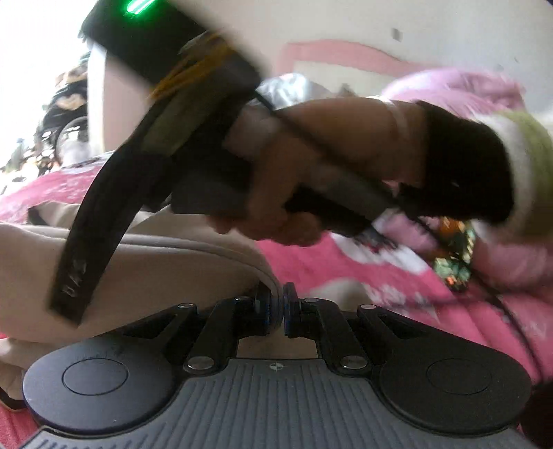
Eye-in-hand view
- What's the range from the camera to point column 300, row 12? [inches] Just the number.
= 46.7
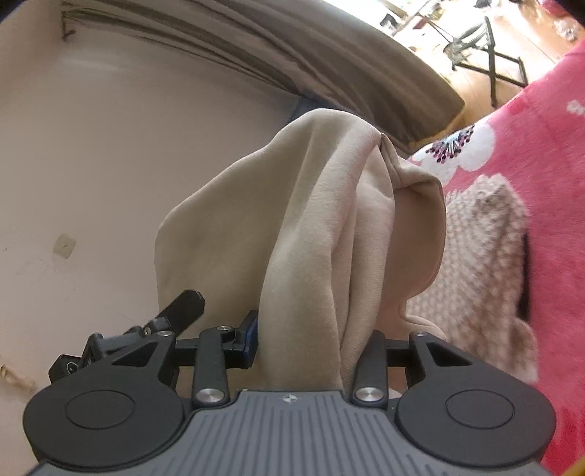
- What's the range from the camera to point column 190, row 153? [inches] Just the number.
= 43.3
